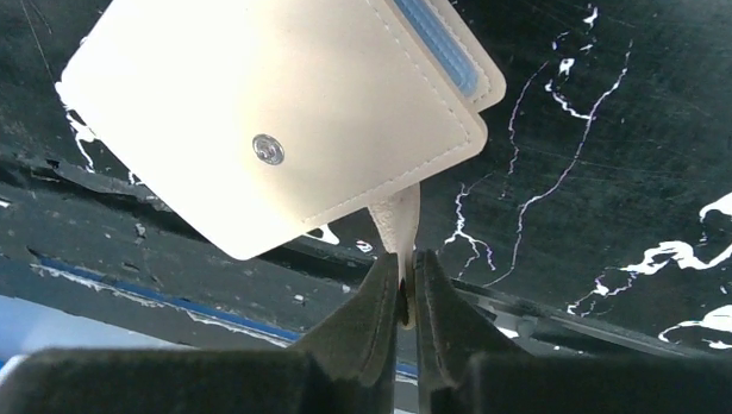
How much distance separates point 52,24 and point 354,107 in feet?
0.343

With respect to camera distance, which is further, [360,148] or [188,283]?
[188,283]

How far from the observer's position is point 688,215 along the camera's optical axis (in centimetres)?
14.6

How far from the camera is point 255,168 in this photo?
0.456 feet

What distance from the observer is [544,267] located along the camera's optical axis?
182 mm

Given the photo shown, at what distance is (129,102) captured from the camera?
0.142 m

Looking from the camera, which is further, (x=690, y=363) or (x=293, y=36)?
(x=293, y=36)

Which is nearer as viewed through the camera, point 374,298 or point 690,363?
point 690,363

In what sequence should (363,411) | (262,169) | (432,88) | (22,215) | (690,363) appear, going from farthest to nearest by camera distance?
(22,215) > (262,169) > (432,88) > (363,411) > (690,363)

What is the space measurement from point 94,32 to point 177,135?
31mm

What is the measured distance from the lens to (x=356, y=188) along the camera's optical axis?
5.13 inches

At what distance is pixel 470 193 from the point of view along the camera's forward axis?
16.4cm

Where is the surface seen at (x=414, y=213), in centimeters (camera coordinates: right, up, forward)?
(1.6, -0.2, 16.4)

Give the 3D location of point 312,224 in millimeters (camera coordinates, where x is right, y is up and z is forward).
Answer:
(-15, -5, 146)

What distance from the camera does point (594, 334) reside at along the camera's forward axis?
0.208m

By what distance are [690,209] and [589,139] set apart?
41mm

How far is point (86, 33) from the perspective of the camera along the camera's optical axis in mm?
157

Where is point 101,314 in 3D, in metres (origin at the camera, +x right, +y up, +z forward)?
(-0.157, -0.064, 0.324)

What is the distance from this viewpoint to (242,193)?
148 millimetres

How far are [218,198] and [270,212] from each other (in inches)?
0.66

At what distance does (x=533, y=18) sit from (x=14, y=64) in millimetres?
165

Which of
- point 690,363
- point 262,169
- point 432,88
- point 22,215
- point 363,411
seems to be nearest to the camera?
point 690,363

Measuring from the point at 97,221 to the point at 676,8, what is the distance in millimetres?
247
